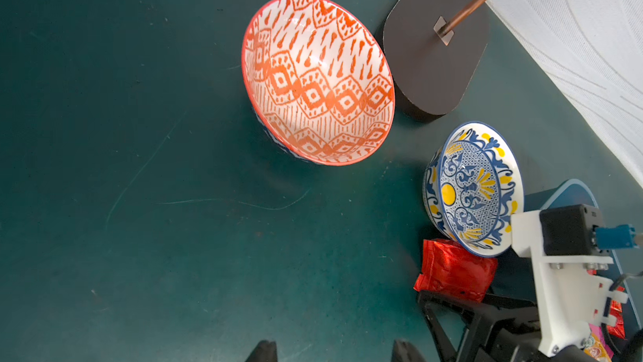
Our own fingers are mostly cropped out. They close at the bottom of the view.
What advance is still needed to bring the fingertips level with the red patterned bowl @ (317, 78)? Roughly is fine.

7 inches forward.

How much distance separates the camera from the blue-and-yellow patterned bowl @ (472, 177)? Roughly is fine.

About 11 inches from the camera.

The blue-and-yellow patterned bowl @ (472, 177), relative to the gripper: left side or right side?

Going by the photo, right.

In the gripper's own frame, what is the left/right and up/down move toward the red patterned bowl @ (317, 78)? Roughly is fine.

1 inch left and 3 inches up, then it's aligned.

